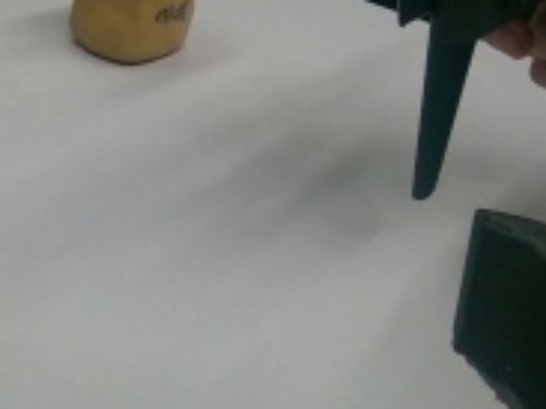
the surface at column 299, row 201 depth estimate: 0.334 metres.
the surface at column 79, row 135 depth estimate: 0.331 metres.
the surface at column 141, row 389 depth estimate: 0.217 metres.
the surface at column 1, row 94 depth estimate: 0.345 metres.
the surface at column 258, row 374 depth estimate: 0.237 metres.
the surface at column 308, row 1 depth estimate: 0.587 metres.
